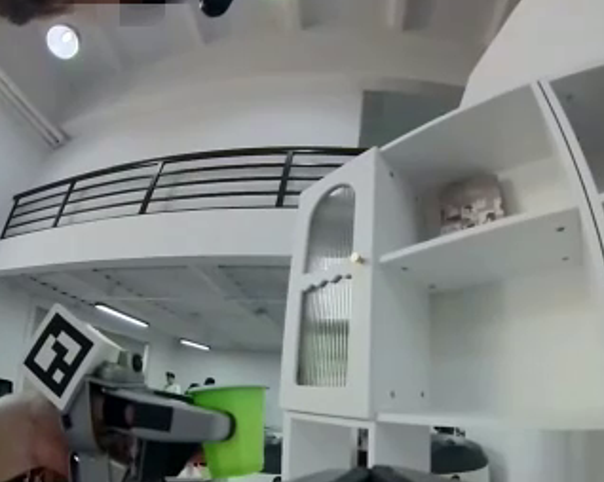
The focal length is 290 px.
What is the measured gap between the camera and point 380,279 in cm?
58.1

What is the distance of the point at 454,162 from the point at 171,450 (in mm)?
811

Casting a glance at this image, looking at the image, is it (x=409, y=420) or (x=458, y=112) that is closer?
(x=409, y=420)

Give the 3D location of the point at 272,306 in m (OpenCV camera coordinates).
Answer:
(-0.396, 0.827, 3.696)

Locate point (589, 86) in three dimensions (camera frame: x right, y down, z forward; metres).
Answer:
(0.530, -0.360, 0.388)

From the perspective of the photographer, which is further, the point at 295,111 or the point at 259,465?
the point at 295,111

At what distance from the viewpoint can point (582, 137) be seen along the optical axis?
482 mm

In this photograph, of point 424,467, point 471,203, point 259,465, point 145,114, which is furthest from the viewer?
point 145,114

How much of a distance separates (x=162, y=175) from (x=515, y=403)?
3782 millimetres

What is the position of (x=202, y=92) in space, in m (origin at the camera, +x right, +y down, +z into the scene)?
(-1.388, -2.042, 3.962)

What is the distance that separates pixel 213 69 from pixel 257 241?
2938mm

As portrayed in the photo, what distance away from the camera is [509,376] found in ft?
1.50

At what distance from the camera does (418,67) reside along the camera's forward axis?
3383 mm

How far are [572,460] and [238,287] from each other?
129.85 inches

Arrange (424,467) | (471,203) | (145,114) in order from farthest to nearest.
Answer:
(145,114), (471,203), (424,467)

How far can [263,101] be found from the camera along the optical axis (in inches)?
146.01

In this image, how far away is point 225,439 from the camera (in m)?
0.19

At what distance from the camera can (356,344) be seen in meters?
0.53

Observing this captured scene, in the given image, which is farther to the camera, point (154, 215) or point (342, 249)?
point (154, 215)

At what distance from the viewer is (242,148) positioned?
10.827ft

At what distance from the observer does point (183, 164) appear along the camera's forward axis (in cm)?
342.0

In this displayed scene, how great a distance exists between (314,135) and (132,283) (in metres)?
2.91

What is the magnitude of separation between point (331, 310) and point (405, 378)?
9.08 inches
